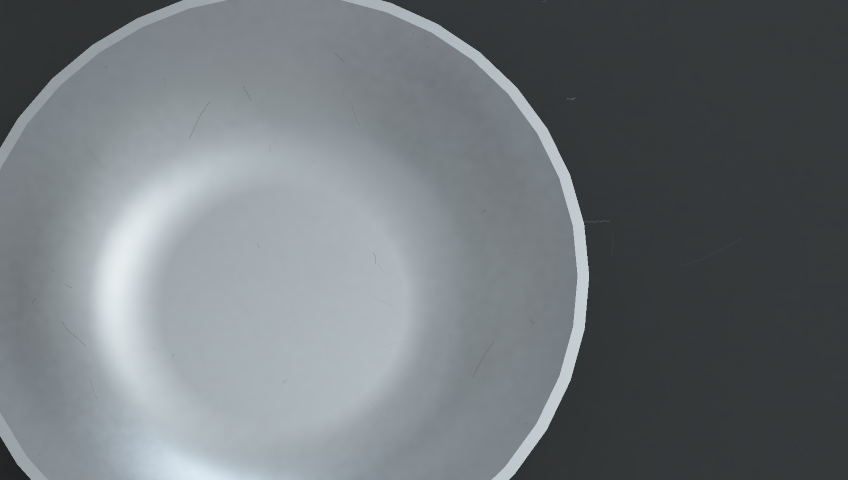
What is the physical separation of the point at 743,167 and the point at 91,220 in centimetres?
18.3

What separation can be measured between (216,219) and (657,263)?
0.123 metres

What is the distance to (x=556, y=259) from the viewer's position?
1.589 feet

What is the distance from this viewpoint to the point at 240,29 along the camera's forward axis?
50.6 cm

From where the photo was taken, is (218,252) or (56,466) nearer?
(56,466)

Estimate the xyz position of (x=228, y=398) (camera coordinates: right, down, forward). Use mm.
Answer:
(-53, 43, 497)

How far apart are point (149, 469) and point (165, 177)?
0.084m

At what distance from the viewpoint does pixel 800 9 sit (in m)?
0.537

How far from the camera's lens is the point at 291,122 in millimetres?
517

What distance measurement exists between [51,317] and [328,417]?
0.259ft

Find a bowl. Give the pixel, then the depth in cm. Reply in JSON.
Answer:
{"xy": [284, 254], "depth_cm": 51.0}

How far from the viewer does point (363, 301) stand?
50.5 centimetres

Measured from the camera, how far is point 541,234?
490 mm

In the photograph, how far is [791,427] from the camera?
19.62 inches

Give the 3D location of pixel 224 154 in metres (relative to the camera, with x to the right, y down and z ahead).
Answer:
(-0.056, -0.024, 0.517)

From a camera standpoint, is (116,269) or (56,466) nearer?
(56,466)

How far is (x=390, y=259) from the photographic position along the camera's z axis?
50.9cm

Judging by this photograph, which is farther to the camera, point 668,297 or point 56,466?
point 668,297
